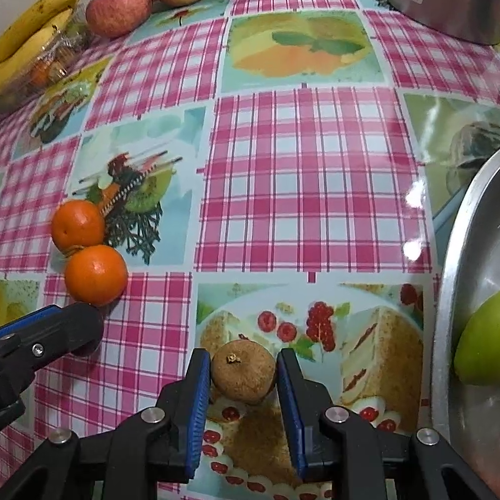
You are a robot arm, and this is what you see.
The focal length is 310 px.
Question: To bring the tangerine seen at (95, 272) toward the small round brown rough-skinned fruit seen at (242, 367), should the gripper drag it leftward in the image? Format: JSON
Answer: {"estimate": "no"}

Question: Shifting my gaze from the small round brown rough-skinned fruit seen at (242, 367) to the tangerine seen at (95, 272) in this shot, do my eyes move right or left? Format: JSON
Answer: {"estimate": "left"}

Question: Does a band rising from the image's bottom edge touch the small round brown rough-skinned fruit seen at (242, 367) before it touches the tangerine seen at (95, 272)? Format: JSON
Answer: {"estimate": "yes"}

